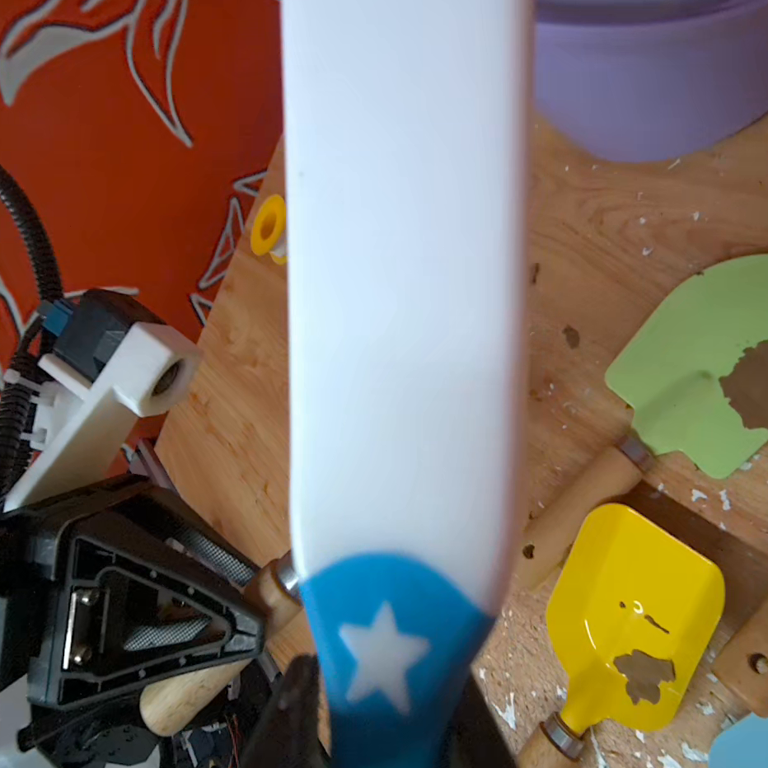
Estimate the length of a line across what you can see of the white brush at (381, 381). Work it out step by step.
True size ≈ 2.8 cm
Edge pixels: (290, 381), (520, 381)
Apparent size = 520 − 290 = 230 px
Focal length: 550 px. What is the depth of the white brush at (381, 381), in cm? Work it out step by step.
Depth = focal length × true size / apparent size = 550 × 2.8 / 230 = 6.7 cm
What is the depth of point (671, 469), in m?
0.273
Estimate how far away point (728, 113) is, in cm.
26.6
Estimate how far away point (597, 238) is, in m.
0.325
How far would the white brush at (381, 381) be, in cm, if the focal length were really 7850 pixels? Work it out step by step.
Depth = focal length × true size / apparent size = 7850 × 2.8 / 230 = 95.6 cm
